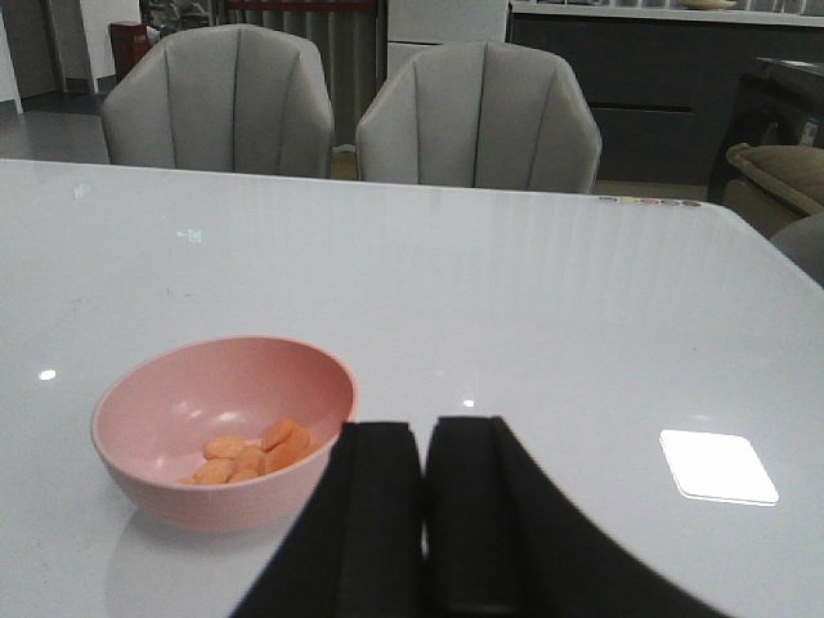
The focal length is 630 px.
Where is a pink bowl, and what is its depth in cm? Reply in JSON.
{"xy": [201, 392], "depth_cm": 38.6}
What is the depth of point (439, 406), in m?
0.436
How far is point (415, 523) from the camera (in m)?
0.088
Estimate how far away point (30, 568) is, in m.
0.306
